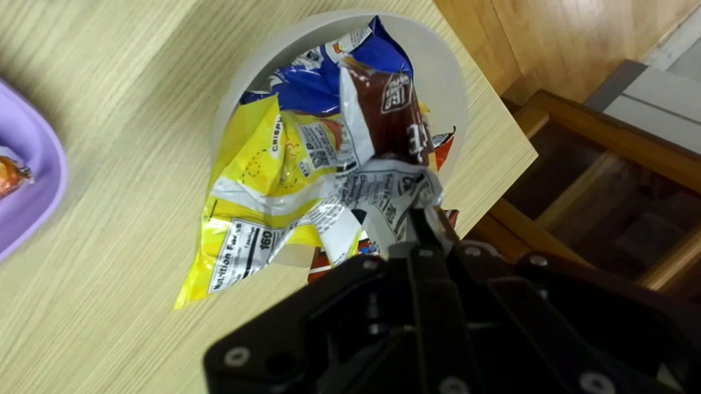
[request] How much distance separates the camera from the spot at pixel (296, 159)? (in meters)
[reply] 0.229 meters from the camera.
[request] How much distance separates the camera from the spot at pixel (327, 139)? (in meters)
[reply] 0.233 meters from the camera.
[request] How much distance separates the camera from the spot at pixel (95, 232)? (in meters)
[reply] 0.328 meters from the camera.
[request] How much distance separates the camera from the spot at pixel (70, 317)? (in meters)
[reply] 0.363 meters from the camera.
